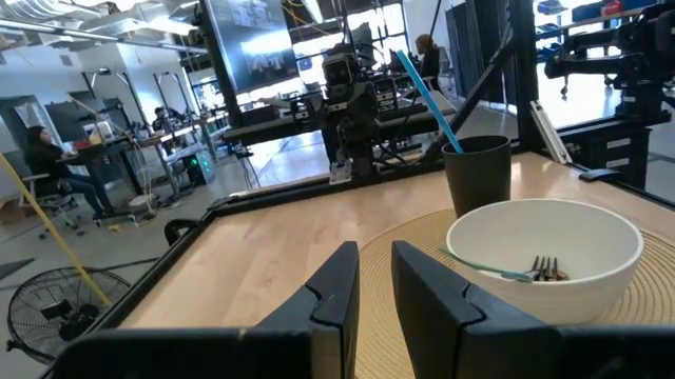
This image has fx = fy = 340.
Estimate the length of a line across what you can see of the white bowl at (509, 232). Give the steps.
Real size ≈ 14.8 cm
Opposite edges: (470, 213), (624, 289)
Size in pixels = √((624 − 470)² + (289 − 213)²) = 172 px
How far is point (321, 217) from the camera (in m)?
0.657
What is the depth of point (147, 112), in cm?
494.4
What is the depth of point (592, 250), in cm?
31.5
